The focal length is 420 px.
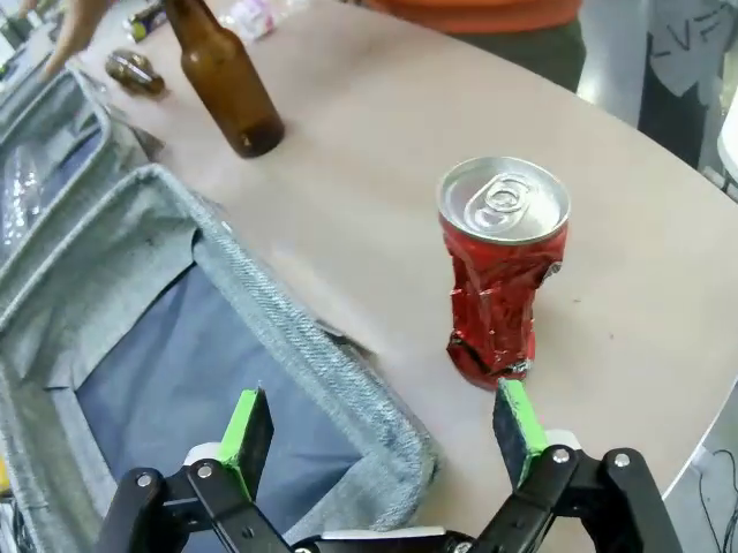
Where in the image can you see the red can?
(504, 278)

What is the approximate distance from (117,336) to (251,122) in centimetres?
21.4

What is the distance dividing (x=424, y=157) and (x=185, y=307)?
22.2 cm

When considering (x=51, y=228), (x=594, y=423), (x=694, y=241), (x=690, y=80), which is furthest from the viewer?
(x=690, y=80)

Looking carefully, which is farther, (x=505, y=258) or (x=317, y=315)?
(x=317, y=315)

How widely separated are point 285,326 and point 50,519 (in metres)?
0.213

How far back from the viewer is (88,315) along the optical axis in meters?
0.299

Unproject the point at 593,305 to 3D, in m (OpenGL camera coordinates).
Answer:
(0.144, -0.014, -0.243)

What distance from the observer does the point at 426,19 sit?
0.435m

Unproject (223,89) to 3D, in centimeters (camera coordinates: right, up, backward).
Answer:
(-11.8, 15.6, -29.4)

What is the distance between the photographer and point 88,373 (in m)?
0.289

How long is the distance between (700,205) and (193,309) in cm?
40.5

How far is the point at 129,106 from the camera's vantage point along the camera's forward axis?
0.489 meters

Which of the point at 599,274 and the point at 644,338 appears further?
the point at 599,274

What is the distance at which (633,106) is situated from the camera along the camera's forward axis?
4.458 ft

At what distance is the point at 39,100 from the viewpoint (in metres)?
0.391

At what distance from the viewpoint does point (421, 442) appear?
16.2cm

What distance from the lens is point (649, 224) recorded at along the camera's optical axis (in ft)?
0.845
